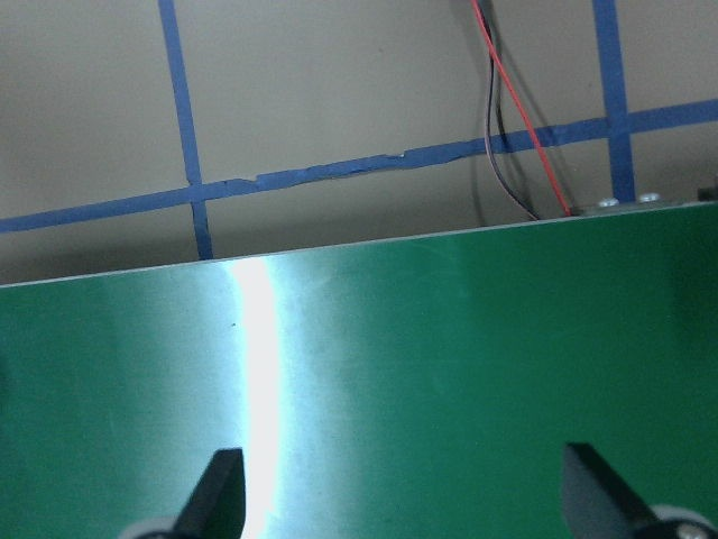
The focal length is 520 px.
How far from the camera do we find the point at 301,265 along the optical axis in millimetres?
231

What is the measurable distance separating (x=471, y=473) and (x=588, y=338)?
0.075 m

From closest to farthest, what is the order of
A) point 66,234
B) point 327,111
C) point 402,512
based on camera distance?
point 402,512, point 327,111, point 66,234

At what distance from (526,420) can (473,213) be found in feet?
0.367

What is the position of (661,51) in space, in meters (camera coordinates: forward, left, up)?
(0.244, -0.141, 0.103)

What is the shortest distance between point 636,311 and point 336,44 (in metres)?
0.203

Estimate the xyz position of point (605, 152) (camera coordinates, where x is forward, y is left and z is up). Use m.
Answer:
(0.256, -0.119, 0.057)

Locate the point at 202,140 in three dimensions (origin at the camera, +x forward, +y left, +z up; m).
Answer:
(0.313, 0.097, 0.077)

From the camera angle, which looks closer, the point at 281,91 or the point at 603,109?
the point at 603,109

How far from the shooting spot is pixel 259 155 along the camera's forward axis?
0.999ft

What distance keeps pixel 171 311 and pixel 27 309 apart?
0.291 ft

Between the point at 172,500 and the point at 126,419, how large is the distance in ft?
0.155

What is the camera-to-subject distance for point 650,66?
0.807 feet

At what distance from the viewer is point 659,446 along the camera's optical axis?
0.199 m

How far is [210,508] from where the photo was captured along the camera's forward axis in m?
0.115

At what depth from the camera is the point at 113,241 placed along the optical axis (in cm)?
33.9

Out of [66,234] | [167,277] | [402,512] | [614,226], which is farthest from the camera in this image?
[66,234]

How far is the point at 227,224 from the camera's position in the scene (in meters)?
0.315

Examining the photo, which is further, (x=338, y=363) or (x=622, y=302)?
(x=338, y=363)

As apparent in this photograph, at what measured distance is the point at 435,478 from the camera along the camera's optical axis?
0.734 ft

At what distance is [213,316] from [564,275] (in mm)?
157

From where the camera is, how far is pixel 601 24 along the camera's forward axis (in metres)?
0.249

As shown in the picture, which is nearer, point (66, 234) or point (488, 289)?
point (488, 289)
